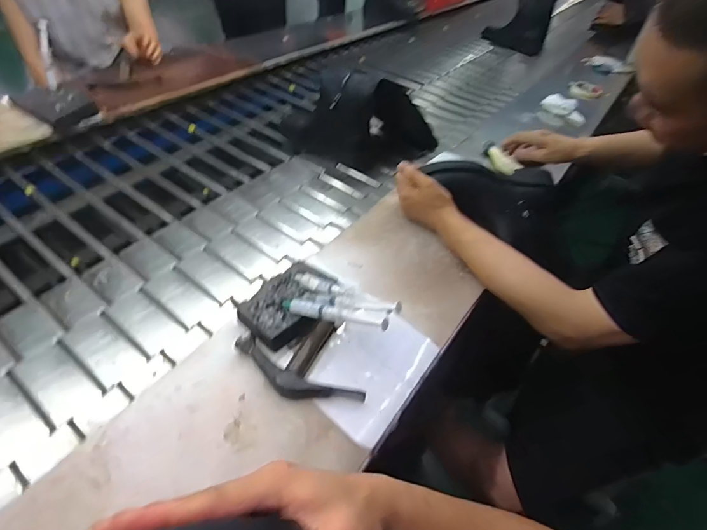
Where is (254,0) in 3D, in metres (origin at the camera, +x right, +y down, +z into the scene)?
(-0.517, -1.384, 2.062)

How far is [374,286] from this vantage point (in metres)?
0.613

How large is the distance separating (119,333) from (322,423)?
34.2 centimetres

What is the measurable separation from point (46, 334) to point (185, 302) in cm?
18.9

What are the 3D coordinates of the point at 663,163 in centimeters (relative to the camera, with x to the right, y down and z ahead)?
(46.4, -15.3, 59.1)

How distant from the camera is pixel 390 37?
5.675ft

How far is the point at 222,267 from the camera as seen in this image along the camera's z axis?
27.26 inches

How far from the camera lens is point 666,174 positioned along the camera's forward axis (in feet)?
1.985

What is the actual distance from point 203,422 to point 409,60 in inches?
63.81

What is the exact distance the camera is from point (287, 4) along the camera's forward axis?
217.8cm

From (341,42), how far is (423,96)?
23.49 inches

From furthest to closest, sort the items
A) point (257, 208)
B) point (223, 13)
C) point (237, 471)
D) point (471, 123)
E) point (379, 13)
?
1. point (223, 13)
2. point (379, 13)
3. point (471, 123)
4. point (257, 208)
5. point (237, 471)

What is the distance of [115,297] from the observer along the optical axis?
0.623m

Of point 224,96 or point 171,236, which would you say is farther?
point 224,96

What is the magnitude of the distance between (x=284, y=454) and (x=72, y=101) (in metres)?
0.944

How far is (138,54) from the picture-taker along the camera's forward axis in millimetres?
1121

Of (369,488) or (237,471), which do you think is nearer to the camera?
(369,488)

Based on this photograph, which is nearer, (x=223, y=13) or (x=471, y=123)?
(x=471, y=123)

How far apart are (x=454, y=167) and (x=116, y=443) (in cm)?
62.6

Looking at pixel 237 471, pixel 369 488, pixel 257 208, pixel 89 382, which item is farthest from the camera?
pixel 257 208

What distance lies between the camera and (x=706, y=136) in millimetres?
445

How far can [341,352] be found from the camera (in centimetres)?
51.5

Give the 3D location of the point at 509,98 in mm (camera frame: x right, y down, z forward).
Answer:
(513, -549, 1298)
